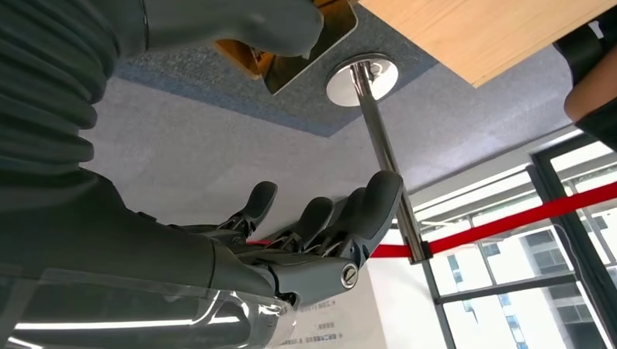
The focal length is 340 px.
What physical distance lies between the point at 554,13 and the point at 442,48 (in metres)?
0.110

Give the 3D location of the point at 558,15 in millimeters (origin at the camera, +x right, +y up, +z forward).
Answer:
(252, 160, 338)

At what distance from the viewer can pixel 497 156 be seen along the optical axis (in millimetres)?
2212

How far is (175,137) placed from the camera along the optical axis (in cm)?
155.0

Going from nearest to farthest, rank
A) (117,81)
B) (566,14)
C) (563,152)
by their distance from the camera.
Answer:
(566,14) < (117,81) < (563,152)

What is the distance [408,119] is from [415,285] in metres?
1.531

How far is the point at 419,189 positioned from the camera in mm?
2612

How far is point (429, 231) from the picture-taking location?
3142 mm

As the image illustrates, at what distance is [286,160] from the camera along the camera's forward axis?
74.90 inches

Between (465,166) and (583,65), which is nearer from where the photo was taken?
(583,65)

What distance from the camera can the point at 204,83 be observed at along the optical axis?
1.266 metres

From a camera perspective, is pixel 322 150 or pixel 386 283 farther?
pixel 386 283

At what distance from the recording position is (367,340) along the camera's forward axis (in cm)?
220.9

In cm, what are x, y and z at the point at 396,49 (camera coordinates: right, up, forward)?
(32.1, 45.9, 122.5)

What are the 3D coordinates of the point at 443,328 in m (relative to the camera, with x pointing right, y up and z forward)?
(1.047, -1.196, 2.590)

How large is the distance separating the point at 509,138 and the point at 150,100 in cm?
195.4

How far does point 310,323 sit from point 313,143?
1528 mm

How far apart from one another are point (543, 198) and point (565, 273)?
50.0 centimetres

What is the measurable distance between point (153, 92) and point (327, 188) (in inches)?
52.65

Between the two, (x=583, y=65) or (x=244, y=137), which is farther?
(x=244, y=137)

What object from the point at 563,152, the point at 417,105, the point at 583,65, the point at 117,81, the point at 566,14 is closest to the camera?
the point at 566,14

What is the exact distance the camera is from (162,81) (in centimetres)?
122.9

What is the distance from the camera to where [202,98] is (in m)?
1.335
